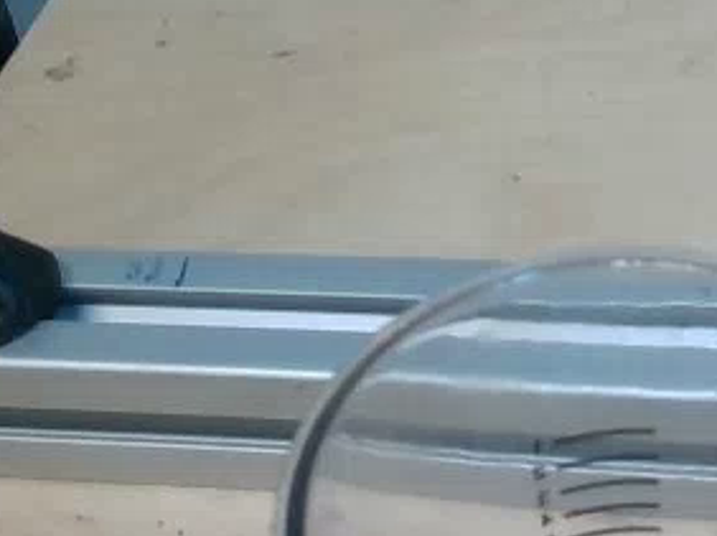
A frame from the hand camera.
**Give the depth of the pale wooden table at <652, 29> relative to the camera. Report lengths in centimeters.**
35.9 cm.

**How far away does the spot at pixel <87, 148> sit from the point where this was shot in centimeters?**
34.8 cm.

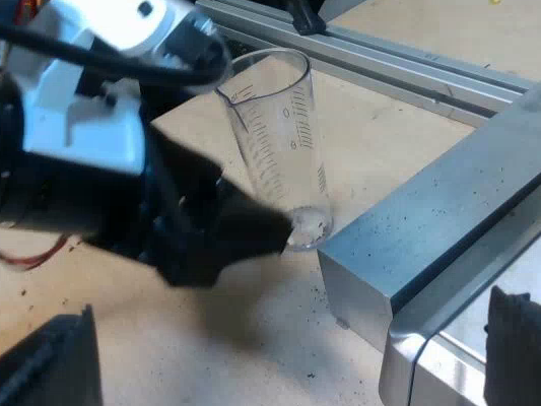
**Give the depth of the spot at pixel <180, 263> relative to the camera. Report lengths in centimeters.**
25.2 cm.

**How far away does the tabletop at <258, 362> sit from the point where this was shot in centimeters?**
32.5 cm.

